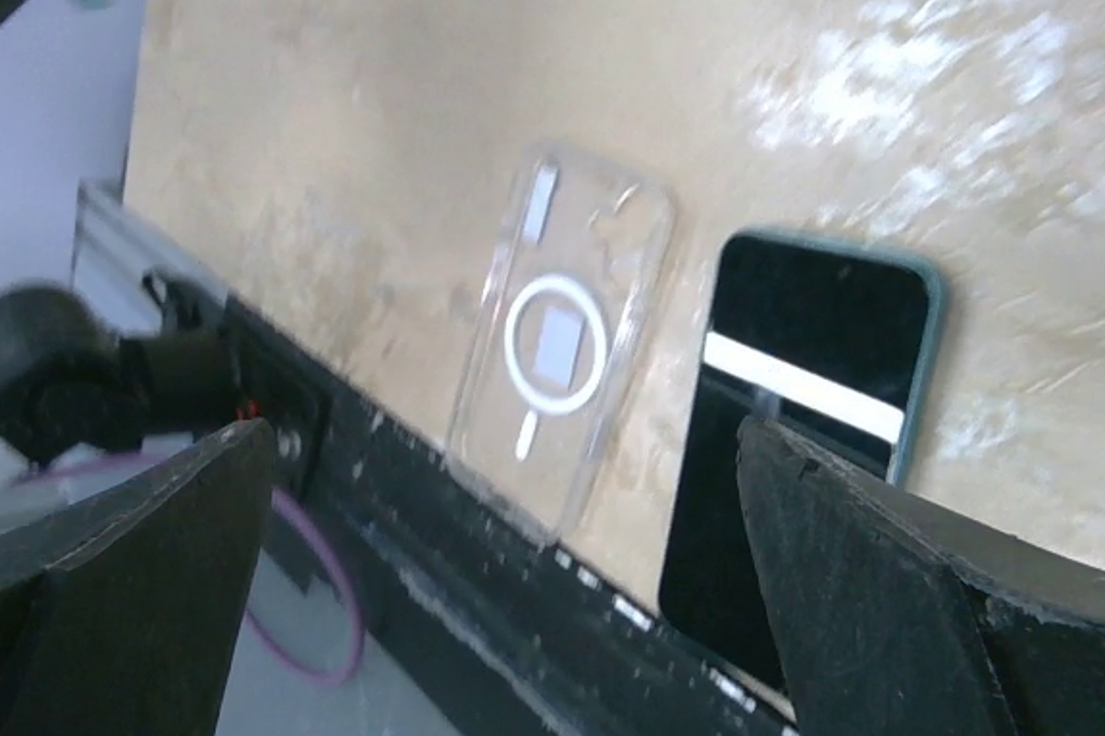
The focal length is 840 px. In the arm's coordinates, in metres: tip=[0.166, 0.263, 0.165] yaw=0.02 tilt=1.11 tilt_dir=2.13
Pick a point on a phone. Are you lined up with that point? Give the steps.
Phone: at (828, 305)
Where the gripper would land, going straight down: (859, 443)
Gap right in the image ≈ -0.003 m
Gap up in the image ≈ 0.041 m
Image right, in the arm's axes = (cos(yaw), sin(yaw)) = (cos(0.02), sin(0.02)) = (1.000, 0.020)
Image up, in the arm's axes = (-sin(yaw), cos(yaw)) = (-0.020, 1.000)
Move = gap right × image right + gap up × image up = -0.003 × (1.000, 0.020) + 0.041 × (-0.020, 1.000) = (-0.004, 0.041) m
Target = tip + move = (0.166, 0.263) + (-0.004, 0.041) = (0.162, 0.304) m
Distance to move = √((-0.004)² + 0.041²) = 0.041 m
Lined up (within 0.02 m)? 0.041 ≥ 0.02, so no
